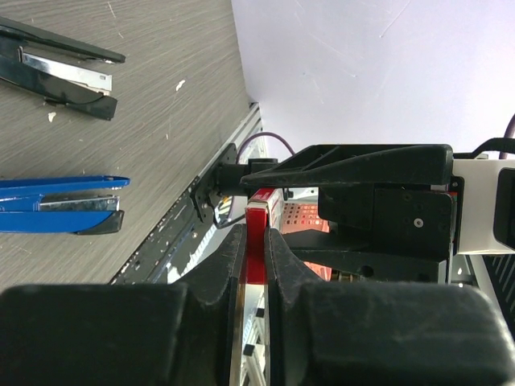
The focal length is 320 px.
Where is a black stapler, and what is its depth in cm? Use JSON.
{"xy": [81, 88], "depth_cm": 29.3}
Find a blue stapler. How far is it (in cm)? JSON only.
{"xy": [38, 205], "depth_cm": 25.9}
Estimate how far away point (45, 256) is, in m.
0.295
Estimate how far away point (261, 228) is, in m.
0.145
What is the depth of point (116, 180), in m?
0.331
